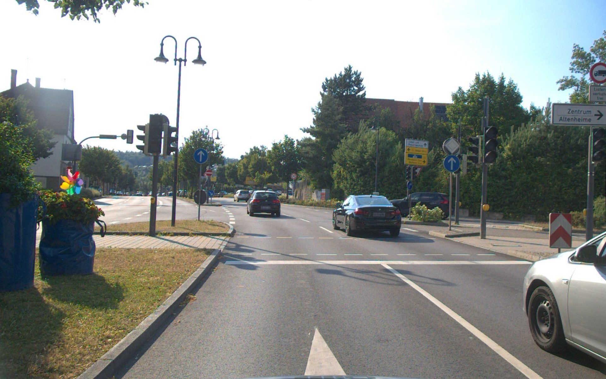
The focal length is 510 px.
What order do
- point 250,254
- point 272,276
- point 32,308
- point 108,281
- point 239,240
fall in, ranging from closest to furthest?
point 32,308
point 108,281
point 272,276
point 250,254
point 239,240

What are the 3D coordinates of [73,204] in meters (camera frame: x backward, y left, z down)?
(-7.81, 3.60, 0.26)

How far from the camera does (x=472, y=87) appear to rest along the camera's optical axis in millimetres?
54113

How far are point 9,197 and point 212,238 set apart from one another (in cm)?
893

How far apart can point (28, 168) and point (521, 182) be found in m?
31.6

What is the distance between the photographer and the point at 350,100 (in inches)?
2517

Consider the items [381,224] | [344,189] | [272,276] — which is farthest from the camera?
[344,189]

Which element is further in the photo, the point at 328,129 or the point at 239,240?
the point at 328,129

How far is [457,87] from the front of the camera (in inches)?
2155

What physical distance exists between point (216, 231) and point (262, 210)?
12.0 meters

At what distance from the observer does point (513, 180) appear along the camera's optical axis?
33.7 m

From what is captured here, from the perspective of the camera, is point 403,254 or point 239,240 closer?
point 403,254

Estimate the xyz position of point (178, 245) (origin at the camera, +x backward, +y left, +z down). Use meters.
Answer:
(-13.14, 3.35, 1.46)

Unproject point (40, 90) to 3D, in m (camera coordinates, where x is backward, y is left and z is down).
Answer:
(-59.22, 31.03, -10.62)

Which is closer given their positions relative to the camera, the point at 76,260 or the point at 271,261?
the point at 76,260

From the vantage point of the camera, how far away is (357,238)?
16.6 metres

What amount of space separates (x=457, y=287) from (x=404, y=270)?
5.54ft

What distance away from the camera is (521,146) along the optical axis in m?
33.0

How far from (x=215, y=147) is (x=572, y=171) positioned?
37.4 m

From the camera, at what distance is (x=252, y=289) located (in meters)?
7.86

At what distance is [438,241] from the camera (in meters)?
15.6

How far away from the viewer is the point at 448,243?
595 inches

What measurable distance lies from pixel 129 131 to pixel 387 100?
3810 cm
